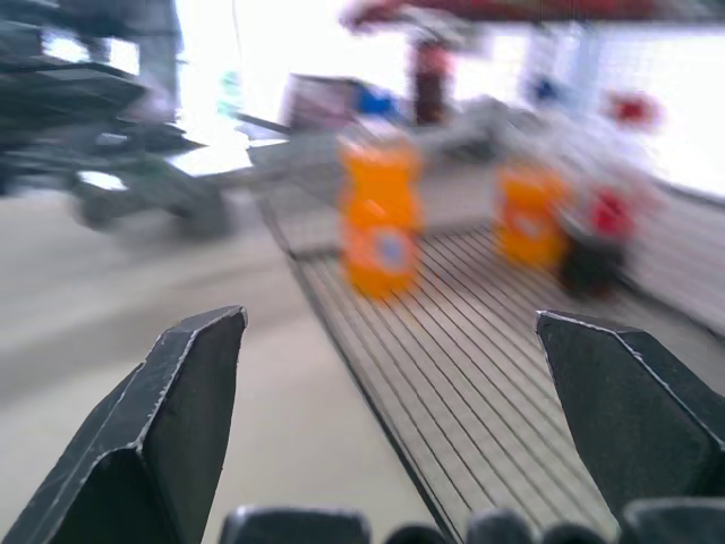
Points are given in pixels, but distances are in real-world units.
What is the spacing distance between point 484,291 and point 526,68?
0.575 metres

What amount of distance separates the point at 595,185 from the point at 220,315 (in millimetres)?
333

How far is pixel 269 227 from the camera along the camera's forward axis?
1.680ft

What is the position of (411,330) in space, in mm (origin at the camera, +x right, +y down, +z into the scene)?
(43, 46, 352)

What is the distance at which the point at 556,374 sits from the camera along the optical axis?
0.313 feet

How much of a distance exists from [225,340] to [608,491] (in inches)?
2.95

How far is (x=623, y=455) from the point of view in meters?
0.073

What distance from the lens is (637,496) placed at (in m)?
0.069

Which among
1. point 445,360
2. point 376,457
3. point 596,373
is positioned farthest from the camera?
point 445,360

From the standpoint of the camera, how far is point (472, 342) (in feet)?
1.110

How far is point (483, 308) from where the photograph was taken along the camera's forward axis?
37.5 cm

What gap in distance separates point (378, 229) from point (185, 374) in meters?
0.289

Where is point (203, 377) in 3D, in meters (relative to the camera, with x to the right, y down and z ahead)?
(-0.026, 0.018, 0.077)

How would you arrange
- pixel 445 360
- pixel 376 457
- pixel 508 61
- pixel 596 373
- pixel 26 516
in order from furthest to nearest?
pixel 508 61
pixel 445 360
pixel 376 457
pixel 596 373
pixel 26 516

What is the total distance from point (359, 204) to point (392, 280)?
75mm

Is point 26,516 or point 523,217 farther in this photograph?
point 523,217

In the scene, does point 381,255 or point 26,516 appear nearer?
point 26,516

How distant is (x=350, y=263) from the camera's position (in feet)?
1.253

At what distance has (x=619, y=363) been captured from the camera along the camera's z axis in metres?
0.076

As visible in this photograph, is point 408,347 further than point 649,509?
Yes

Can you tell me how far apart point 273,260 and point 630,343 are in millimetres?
395

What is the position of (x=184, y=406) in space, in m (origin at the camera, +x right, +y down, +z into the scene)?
(-0.027, 0.021, 0.068)

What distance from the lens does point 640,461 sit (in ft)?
0.226
